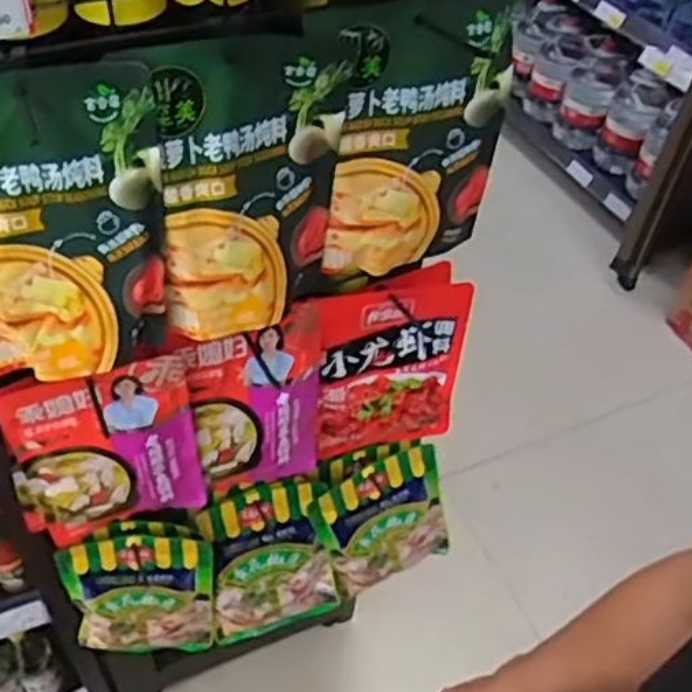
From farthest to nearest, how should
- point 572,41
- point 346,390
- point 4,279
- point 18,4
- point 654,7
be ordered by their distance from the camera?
1. point 572,41
2. point 654,7
3. point 346,390
4. point 4,279
5. point 18,4

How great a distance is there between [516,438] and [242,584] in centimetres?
93.8

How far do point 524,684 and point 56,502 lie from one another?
471 mm

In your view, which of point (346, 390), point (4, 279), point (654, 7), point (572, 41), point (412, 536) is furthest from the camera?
point (572, 41)

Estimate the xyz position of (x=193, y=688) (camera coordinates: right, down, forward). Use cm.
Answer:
(-26.5, 59.1, 136.2)

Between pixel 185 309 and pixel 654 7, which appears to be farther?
pixel 654 7

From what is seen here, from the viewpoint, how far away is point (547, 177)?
2254mm

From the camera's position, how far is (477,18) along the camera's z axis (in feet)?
1.973

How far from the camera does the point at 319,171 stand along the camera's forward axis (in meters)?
0.652

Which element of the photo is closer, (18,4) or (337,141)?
(18,4)

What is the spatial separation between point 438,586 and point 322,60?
1212mm

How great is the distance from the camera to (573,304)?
2066 mm

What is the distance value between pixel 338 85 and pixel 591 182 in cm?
176.7

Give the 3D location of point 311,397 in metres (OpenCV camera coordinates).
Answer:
(-0.039, 0.056, 0.865)

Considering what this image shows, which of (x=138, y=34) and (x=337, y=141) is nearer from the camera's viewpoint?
(x=138, y=34)

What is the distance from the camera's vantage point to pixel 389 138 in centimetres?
64.3

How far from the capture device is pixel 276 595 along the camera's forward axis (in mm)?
1044

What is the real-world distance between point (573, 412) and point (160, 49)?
152.4 centimetres

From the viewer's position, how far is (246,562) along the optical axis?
3.294 feet

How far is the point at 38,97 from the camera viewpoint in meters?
0.504

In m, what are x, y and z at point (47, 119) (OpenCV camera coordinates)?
(-0.207, -0.156, 0.516)

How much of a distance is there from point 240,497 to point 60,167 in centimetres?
52.5

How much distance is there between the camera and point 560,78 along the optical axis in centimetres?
226.7
